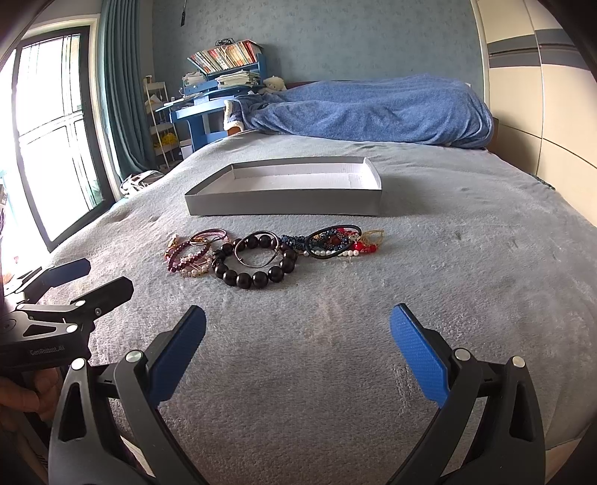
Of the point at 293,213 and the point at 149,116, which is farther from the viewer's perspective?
the point at 149,116

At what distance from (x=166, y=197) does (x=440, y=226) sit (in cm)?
50.6

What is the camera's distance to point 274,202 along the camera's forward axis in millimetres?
303

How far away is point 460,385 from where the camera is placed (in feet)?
0.155

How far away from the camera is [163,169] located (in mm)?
1907

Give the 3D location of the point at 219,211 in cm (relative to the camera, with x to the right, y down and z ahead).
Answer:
(-11.3, -4.9, 32.6)

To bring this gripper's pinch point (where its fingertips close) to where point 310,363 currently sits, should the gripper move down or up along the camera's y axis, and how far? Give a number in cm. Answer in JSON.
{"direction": "down", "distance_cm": 3.8}

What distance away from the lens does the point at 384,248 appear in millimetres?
230

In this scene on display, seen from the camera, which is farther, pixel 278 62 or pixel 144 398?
pixel 278 62

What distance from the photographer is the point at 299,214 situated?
30.9 cm

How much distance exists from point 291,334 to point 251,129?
3.778ft

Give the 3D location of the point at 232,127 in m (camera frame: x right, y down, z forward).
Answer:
(-0.332, -0.617, 1.060)

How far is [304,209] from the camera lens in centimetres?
30.2

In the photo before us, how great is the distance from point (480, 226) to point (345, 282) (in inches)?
9.13

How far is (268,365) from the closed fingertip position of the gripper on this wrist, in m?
0.044

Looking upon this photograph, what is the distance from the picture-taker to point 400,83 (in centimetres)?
96.7

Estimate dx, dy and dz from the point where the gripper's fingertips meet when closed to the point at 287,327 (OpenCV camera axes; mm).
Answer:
(-7, 22, 27)

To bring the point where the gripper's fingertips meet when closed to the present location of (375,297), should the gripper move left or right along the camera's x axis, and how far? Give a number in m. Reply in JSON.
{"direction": "right", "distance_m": 0.063}

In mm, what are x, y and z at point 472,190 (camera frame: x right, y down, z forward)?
(361, -111, 358)

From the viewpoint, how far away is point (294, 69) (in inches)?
58.11

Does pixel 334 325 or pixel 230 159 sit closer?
pixel 334 325

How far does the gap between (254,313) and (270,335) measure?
0.027 m

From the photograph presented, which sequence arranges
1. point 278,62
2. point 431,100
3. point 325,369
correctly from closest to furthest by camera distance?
point 325,369, point 431,100, point 278,62

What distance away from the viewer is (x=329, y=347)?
14.0 cm

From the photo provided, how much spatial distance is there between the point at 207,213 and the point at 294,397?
11.51 inches

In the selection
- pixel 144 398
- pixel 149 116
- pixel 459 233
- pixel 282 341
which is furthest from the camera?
pixel 149 116

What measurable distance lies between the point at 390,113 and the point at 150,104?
6.776ft
